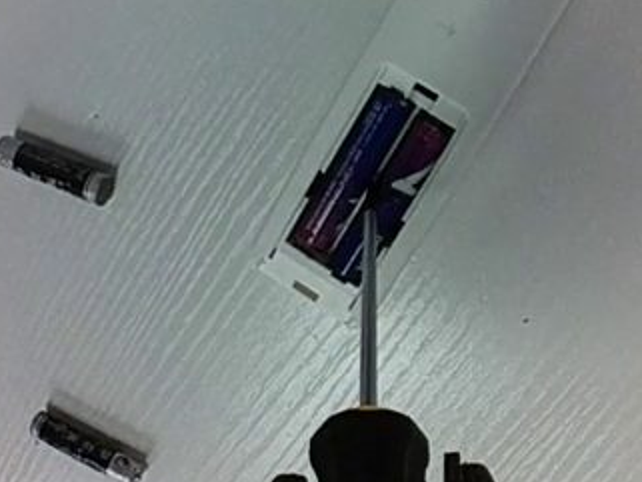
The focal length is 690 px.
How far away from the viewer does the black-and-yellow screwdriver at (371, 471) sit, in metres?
0.092 metres.
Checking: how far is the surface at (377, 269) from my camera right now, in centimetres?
16.7 centimetres.
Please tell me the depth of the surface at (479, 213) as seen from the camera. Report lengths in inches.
6.9 inches.
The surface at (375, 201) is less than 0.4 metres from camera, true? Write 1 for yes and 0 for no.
1
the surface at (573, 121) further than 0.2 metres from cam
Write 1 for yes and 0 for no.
0
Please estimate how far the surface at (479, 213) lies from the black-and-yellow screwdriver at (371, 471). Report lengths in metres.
0.099 metres.
